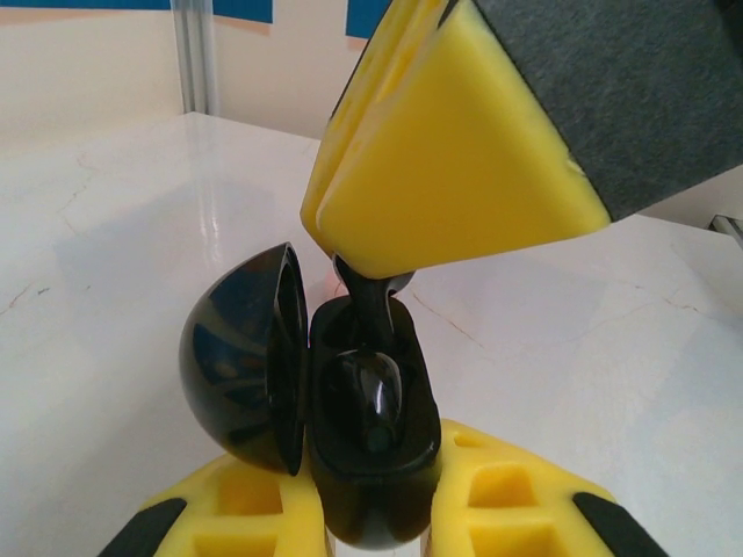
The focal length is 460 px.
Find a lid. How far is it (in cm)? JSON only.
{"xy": [244, 341], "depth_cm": 7.1}
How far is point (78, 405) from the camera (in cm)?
21.3
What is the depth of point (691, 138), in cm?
6.2
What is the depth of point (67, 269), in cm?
30.5
